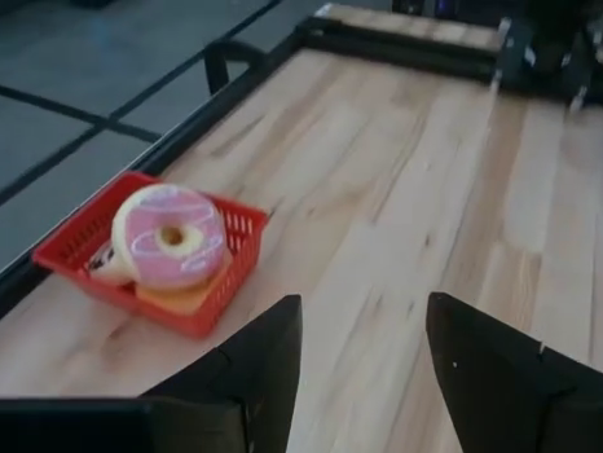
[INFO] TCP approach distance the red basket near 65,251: 22 cm
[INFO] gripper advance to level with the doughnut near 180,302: 18 cm
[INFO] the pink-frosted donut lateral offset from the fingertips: 13 cm to the left
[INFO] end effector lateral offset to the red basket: 23 cm to the left
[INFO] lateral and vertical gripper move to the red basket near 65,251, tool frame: 23 cm to the left, 7 cm down
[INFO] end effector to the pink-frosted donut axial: 20 cm
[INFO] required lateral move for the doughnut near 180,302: left
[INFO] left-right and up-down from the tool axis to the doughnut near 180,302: 12 cm to the left, 10 cm down
